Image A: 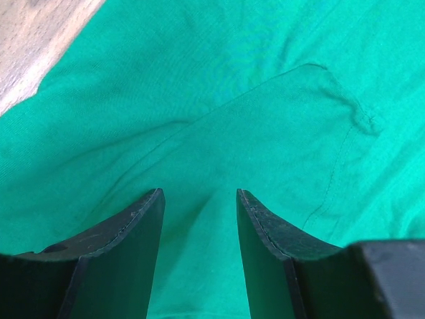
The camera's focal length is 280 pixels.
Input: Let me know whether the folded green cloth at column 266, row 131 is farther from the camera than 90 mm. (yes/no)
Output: Yes
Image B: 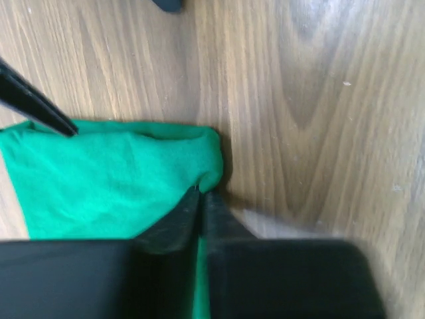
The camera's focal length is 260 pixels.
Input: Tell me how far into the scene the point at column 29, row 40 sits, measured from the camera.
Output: 193 mm or so.
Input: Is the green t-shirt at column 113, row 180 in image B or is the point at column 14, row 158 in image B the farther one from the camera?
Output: That's the point at column 14, row 158 in image B.
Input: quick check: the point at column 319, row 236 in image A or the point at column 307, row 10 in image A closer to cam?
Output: It looks like the point at column 307, row 10 in image A is nearer.
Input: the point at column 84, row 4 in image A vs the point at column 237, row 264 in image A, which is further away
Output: the point at column 237, row 264 in image A
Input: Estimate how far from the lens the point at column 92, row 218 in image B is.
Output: Depth: 204 mm.
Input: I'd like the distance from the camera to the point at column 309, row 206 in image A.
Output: I'd estimate 195 mm.
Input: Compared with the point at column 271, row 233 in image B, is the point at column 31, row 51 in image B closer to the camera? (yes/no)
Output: No
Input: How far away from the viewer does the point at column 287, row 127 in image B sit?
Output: The depth is 116 mm.
